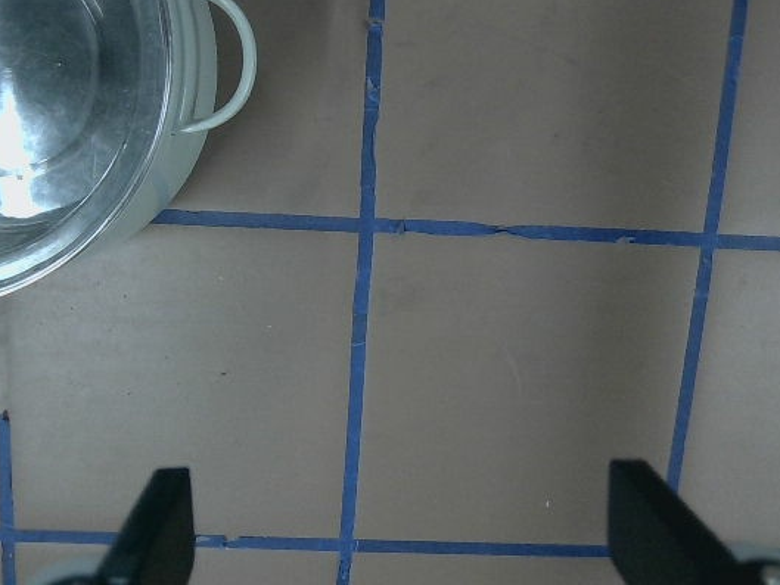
How far past the fingertips, in the pointing direction, is the lid located at (34, 99), in cm?

23.7 centimeters

How far to the left or right of where the gripper is pointing is the lid located at (34, 99), in cm?

left 18.7 centimeters

Looking at this wrist-camera photo, should the end effector go up or down to be pointed right at the lid located at (34, 99)?

up

